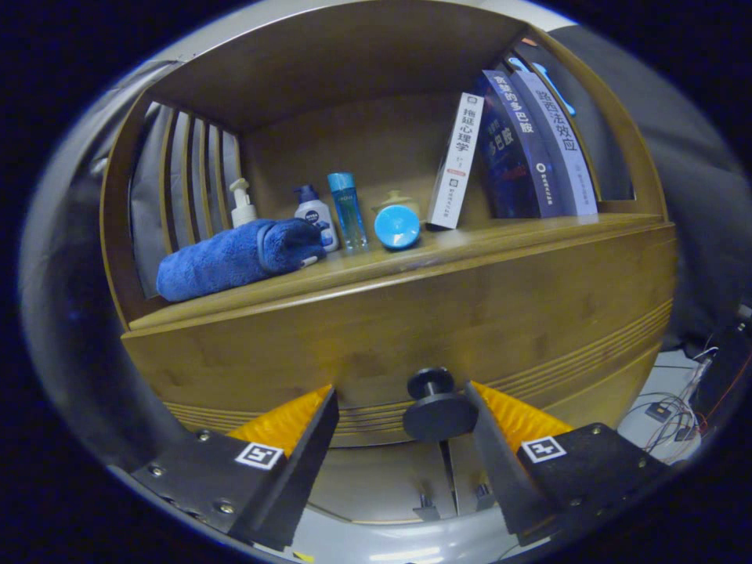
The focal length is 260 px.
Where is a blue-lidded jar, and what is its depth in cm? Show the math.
Pixel: (396, 225)
Edges: (376, 237), (419, 217)
Apparent size = sqrt((419 - 376)^2 + (237 - 217)^2) = 47 px
Actual size: about 3.2 cm
Distance from the camera = focal length * actual size / apparent size = 260 * 3.2 / 47 = 17.7 cm
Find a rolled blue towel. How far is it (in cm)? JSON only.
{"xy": [236, 258], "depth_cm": 18.3}
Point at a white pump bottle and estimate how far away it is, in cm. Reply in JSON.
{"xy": [242, 204], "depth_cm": 35.0}
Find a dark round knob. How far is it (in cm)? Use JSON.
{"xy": [437, 406], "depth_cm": 11.5}
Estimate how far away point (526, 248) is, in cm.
13.7
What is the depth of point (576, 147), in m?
0.20
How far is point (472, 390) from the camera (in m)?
0.14
